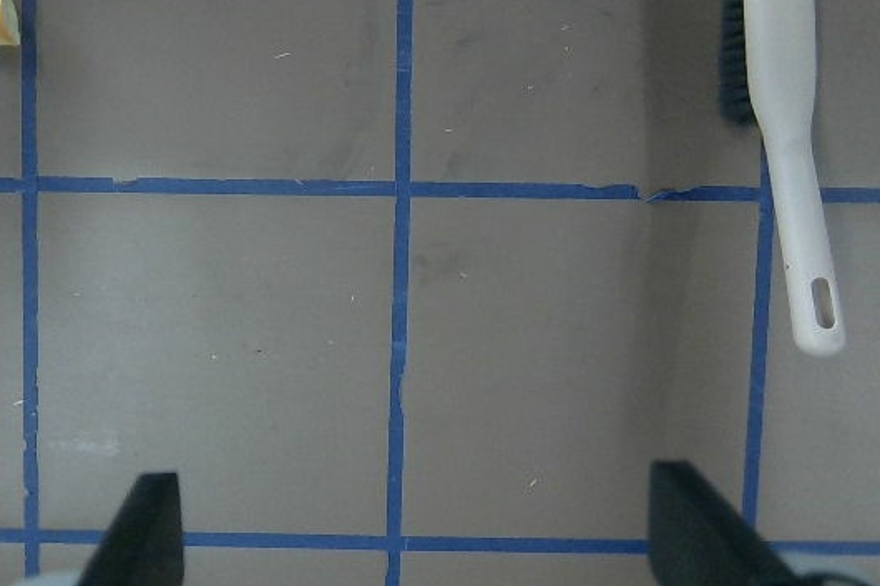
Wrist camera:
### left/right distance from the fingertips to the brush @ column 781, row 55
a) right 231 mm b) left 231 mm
a

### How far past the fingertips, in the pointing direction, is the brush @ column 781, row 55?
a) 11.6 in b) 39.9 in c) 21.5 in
a

